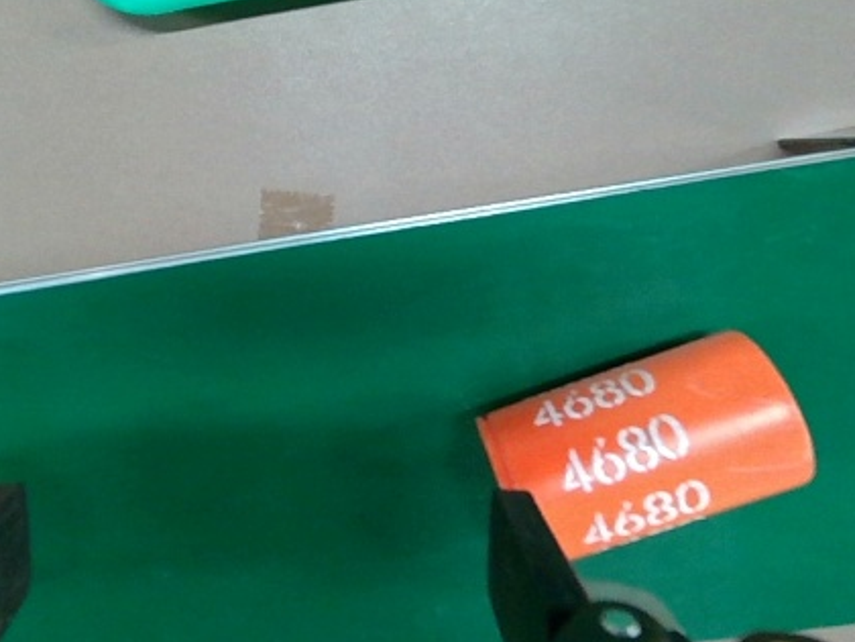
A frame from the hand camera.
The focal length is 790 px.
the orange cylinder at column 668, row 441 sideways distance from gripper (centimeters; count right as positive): +11
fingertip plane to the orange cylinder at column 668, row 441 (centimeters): 5
